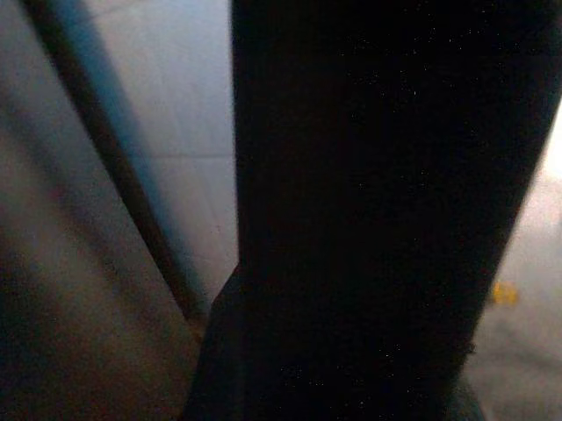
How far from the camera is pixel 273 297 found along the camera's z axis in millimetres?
63

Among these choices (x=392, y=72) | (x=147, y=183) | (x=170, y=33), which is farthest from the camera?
(x=147, y=183)

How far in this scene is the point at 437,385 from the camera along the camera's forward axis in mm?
70

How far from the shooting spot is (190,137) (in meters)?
0.538

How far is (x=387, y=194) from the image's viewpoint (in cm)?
6.0

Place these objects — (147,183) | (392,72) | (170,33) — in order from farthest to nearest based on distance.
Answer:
(147,183)
(170,33)
(392,72)

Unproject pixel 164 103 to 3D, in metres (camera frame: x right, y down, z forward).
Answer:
(-0.173, -0.150, 0.525)

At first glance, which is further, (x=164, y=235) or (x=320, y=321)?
(x=164, y=235)

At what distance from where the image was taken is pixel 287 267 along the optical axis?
0.063m

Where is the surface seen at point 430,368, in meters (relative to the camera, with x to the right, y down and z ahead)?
(0.028, 0.031, 0.069)

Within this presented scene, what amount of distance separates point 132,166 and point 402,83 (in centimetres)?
66.9

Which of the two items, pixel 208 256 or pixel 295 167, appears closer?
pixel 295 167

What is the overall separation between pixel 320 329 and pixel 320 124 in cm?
3.6

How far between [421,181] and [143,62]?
528mm

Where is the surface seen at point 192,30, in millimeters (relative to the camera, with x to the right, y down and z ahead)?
(-108, -211, 430)

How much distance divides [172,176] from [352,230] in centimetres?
59.5

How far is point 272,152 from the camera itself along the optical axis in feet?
0.202

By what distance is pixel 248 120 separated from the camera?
0.060 metres

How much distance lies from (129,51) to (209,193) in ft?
0.776

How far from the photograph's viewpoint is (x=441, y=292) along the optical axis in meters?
0.064

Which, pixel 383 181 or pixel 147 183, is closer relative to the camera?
pixel 383 181

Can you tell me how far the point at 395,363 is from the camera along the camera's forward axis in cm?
6.8
